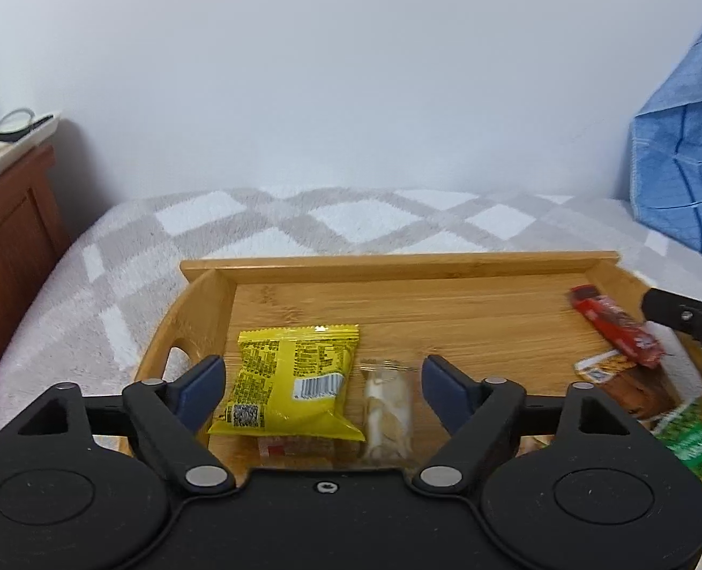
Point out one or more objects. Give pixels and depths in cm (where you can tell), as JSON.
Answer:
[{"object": "grey-white checked blanket", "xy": [139, 257], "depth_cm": 34.5}, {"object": "wooden tray", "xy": [397, 265], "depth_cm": 29.6}, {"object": "yellow snack packet", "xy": [292, 382], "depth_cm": 20.6}, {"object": "green packet", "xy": [687, 440]}, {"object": "brown nut packet", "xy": [622, 382], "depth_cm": 21.2}, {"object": "clear-wrapped pale snack", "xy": [385, 416]}]

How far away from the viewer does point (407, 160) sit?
1.606 feet

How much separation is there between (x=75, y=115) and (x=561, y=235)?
1.994 ft

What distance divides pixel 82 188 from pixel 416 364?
50.0cm

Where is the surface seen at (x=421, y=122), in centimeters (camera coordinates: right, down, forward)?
(8.9, -19.8, 45.9)

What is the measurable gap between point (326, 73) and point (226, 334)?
320mm

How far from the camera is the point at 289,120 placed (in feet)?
1.453

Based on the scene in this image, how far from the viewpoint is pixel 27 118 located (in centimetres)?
36.5

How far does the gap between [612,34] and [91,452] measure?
635 millimetres

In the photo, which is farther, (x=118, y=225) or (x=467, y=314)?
(x=118, y=225)

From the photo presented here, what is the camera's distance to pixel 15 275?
0.992 feet

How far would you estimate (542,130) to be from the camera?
47.2 cm

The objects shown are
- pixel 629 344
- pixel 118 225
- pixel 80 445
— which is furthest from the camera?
pixel 118 225

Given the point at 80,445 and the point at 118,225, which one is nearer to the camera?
the point at 80,445

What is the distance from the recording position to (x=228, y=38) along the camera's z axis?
1.213ft

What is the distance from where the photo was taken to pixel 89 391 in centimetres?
22.6

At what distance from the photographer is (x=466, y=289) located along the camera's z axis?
0.297 m

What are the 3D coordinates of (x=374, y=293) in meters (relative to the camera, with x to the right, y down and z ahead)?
(0.017, 0.006, 0.292)
